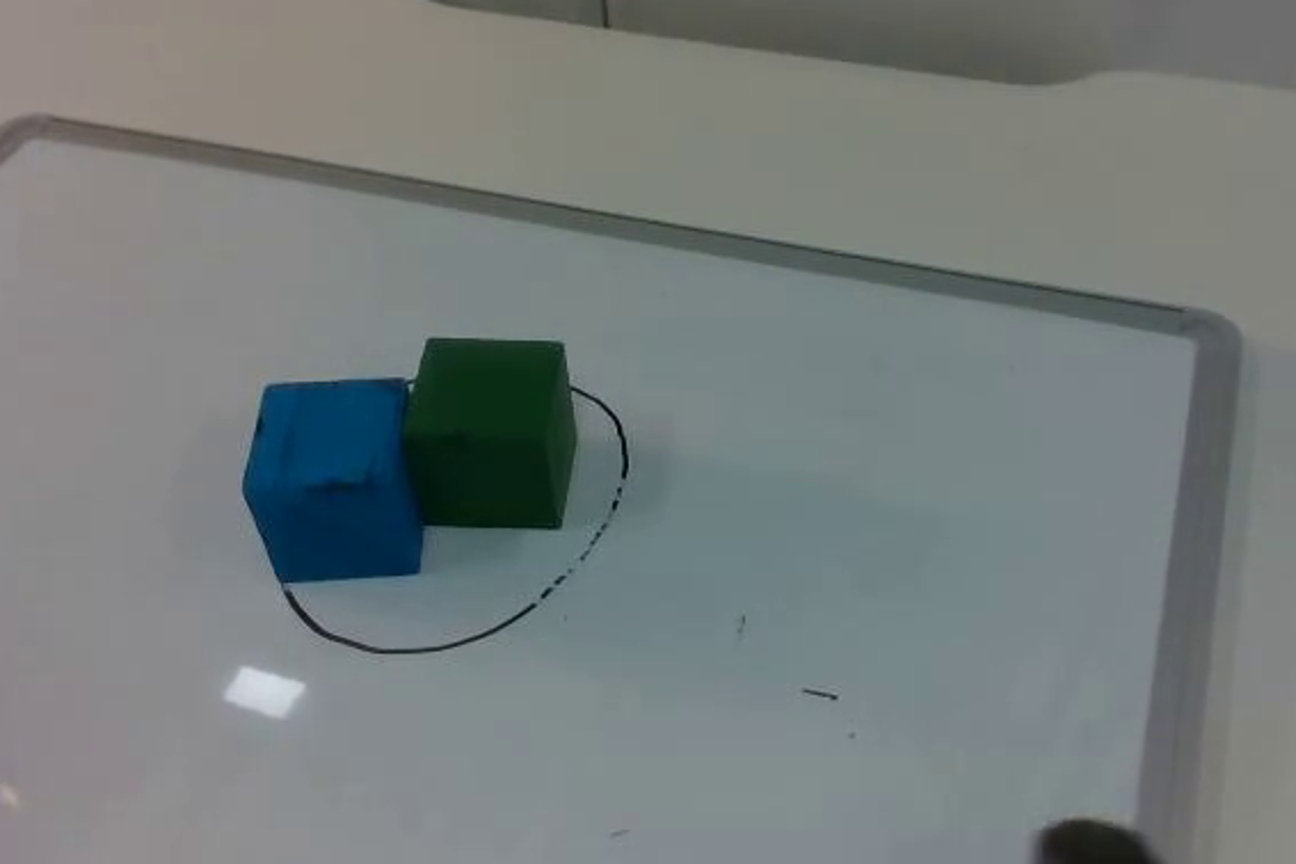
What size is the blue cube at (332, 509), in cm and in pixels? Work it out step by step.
True span: about 6.8 cm
Edges: (324, 383), (337, 579)
Span in the image = sqrt((337 - 324)^2 + (579 - 383)^2) = 196 px
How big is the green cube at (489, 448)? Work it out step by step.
True span: about 6.6 cm
Edges: (489, 341), (489, 526)
Span in the image = 526 - 341 = 185 px
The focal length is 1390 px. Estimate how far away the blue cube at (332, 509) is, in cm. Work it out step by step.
Distance = focal length * true span / span in the image = 1390 * 6.8 / 196 = 48.2 cm
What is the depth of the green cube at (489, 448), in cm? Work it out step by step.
Distance = focal length * true span / span in the image = 1390 * 6.6 / 185 = 49.6 cm
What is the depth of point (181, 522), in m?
0.512
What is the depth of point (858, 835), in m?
0.420
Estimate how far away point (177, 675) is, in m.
0.466
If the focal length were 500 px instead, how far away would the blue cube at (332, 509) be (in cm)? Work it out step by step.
Distance = focal length * true span / span in the image = 500 * 6.8 / 196 = 17.3 cm
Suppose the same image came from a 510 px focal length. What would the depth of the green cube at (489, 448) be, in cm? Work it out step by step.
Distance = focal length * true span / span in the image = 510 * 6.6 / 185 = 18.2 cm
